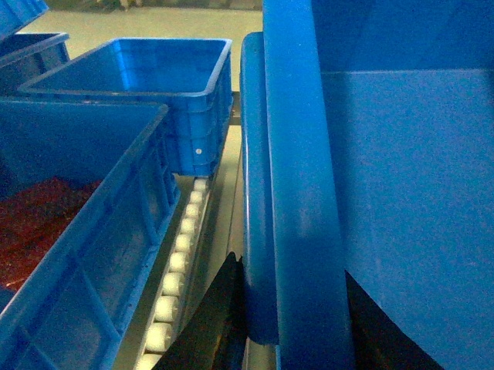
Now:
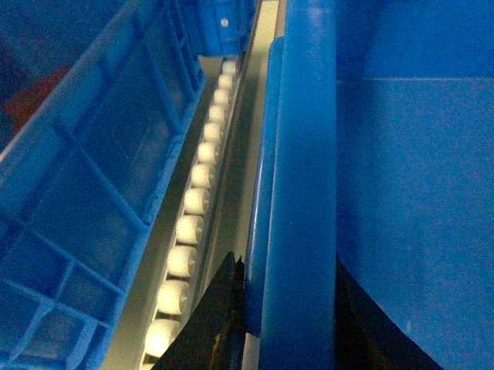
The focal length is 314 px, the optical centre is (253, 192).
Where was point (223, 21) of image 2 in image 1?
[197, 150]
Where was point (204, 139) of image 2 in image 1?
[176, 250]
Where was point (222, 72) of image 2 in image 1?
[194, 189]
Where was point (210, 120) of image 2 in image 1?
[181, 232]
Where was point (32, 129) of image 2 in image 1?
[51, 258]
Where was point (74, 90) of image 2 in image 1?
[84, 223]
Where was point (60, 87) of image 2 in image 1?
[74, 222]
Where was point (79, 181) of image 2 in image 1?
[74, 297]
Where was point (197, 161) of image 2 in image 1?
[168, 269]
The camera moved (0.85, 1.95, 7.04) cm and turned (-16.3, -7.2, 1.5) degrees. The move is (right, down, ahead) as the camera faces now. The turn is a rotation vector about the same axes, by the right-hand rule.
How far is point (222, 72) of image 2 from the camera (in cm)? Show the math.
Match in image 1: (194, 189)
Lens distortion: small
With the camera's turn undone = (194, 189) rotated by (16.3, 7.2, -1.5) degrees = (231, 99)
Parallax in y = 99 - 72 = 27 px
Pixels from centre = 99 - 192 = -93 px
Depth = (focal length * move down - pixels from centre * move ahead) / parallax = (314 * 1.95 - (-93) * 7.04) / 27 = (612.3 - (-654.72)) / 27 = 1267.02 / 27 = 46.9 cm
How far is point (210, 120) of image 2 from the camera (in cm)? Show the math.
Match in image 1: (181, 232)
Lens distortion: small
With the camera's turn undone = (181, 232) rotated by (16.3, 7.2, -1.5) degrees = (222, 143)
Parallax in y = 143 - 120 = 23 px
Pixels from centre = 143 - 192 = -49 px
Depth = (focal length * move down - pixels from centre * move ahead) / parallax = (314 * 1.95 - (-49) * 7.04) / 23 = (612.3 - (-344.96)) / 23 = 957.26 / 23 = 41.6 cm
